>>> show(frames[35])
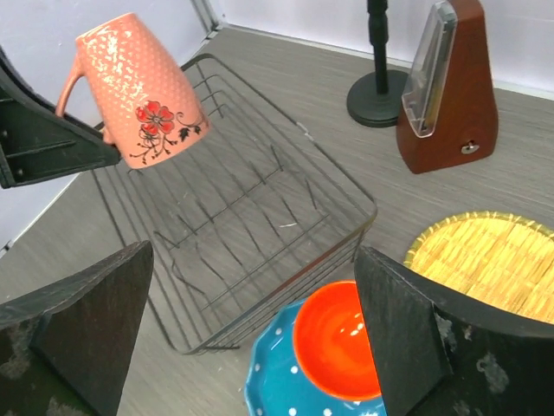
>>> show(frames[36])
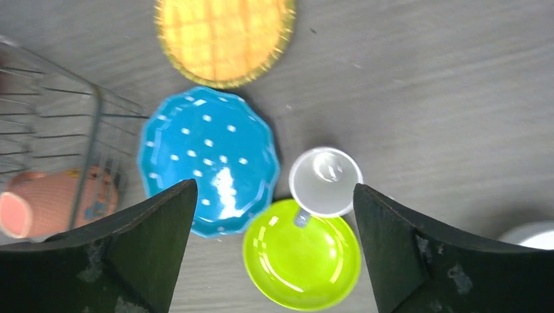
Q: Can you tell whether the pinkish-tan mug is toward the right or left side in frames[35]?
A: left
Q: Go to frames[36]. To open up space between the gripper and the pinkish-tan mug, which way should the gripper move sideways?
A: right
